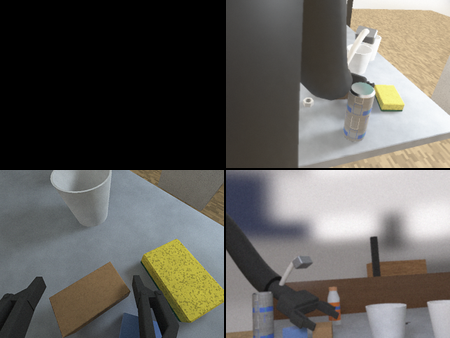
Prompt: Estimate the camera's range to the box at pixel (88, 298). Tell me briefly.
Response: 14 cm.

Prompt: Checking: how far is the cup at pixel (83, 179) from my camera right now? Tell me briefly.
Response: About 23 cm from the camera.

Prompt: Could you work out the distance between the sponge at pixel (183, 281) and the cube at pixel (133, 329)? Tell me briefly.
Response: Looks like 9 cm.

